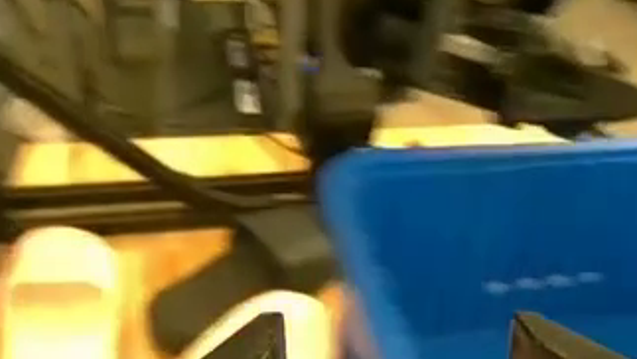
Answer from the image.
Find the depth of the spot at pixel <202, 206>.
69.1 cm
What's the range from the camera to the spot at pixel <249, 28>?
250.2 cm
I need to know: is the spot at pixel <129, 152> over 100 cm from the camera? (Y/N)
N
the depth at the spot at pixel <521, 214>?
52.7 cm
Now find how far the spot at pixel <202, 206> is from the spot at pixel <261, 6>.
194.9 cm
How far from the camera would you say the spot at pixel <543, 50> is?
36.6 cm
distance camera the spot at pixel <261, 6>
251.5 cm
